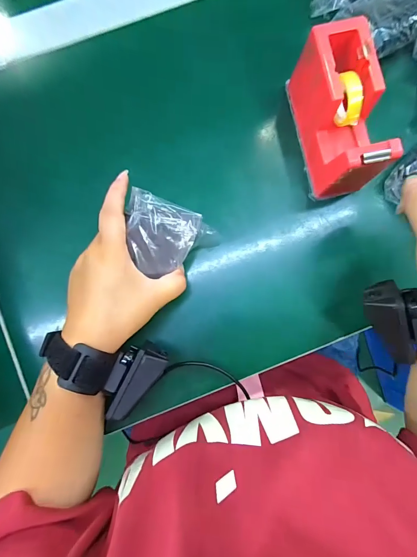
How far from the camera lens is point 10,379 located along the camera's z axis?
1.002ft

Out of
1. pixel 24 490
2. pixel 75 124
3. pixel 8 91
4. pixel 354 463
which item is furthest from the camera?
pixel 75 124

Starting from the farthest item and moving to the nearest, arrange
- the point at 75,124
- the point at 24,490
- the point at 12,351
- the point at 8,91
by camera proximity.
the point at 75,124 → the point at 8,91 → the point at 12,351 → the point at 24,490

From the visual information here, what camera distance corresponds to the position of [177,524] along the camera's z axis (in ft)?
0.569

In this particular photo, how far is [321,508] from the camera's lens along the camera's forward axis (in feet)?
0.608

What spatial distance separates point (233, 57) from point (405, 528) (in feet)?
1.466

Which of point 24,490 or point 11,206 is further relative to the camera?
point 11,206

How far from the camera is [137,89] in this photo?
40.2 centimetres

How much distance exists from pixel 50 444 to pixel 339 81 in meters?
0.374

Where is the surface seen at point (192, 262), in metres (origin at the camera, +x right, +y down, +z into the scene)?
(-0.017, -0.017, 0.329)

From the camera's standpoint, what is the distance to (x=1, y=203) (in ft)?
1.149

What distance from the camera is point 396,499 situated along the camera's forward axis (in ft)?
0.577

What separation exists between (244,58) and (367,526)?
44.0cm

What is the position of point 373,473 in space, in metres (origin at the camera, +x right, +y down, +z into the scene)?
(0.104, 0.123, 0.193)

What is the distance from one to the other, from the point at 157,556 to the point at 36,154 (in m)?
0.416

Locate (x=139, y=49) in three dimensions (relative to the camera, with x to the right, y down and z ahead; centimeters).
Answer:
(-8.6, -28.4, 38.2)

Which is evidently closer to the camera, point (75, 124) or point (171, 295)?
point (171, 295)

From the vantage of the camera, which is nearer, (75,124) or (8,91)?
(8,91)

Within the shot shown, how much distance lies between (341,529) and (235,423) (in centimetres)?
9.7

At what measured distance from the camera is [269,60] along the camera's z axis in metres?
0.352

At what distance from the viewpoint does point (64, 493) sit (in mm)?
249

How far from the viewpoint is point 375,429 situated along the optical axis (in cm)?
22.7

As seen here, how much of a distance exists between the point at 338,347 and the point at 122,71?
496 millimetres
